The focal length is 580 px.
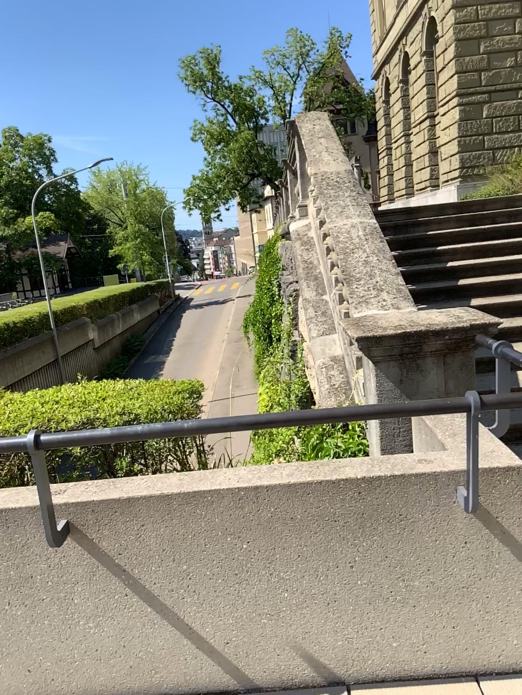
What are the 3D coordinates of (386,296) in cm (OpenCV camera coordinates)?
(71, -25, 324)

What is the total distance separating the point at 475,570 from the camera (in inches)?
78.1

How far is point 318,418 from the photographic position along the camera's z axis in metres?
1.54

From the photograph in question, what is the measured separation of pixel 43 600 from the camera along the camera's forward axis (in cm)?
203

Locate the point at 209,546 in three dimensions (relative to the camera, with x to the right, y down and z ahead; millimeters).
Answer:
(-173, 705, 1979)

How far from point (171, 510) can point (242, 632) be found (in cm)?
52

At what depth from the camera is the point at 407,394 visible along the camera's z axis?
280cm

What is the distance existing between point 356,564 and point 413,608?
262mm

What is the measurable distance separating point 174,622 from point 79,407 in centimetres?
138

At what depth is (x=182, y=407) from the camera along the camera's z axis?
119 inches

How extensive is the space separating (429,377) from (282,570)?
122cm

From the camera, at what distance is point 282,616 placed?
6.64 feet

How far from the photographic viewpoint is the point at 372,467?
1977 mm

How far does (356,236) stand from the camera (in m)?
3.80

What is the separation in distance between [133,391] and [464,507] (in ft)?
5.77

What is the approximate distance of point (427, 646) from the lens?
2.04 metres

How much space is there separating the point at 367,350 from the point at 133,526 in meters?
1.33

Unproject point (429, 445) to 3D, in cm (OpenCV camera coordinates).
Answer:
(66, 41, 225)
